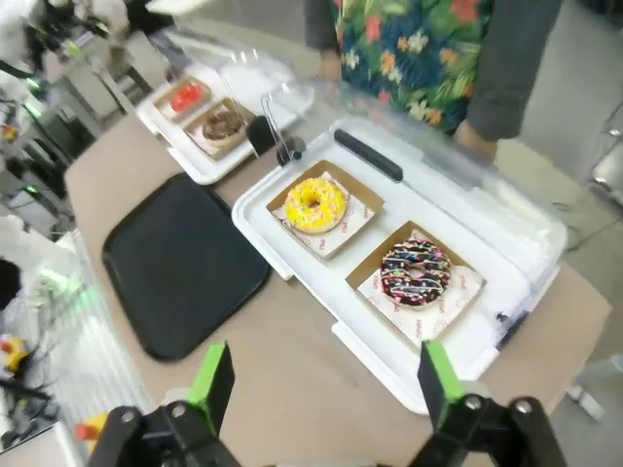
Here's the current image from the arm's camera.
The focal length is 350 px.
The camera depth at the spot at [189, 327] is 53 cm.
The spot at [172, 270] and the spot at [207, 225] sit about 10 cm from each other.
Weighing the spot at [247, 337] against the spot at [114, 445] for camera distance, the nearer is the spot at [114, 445].
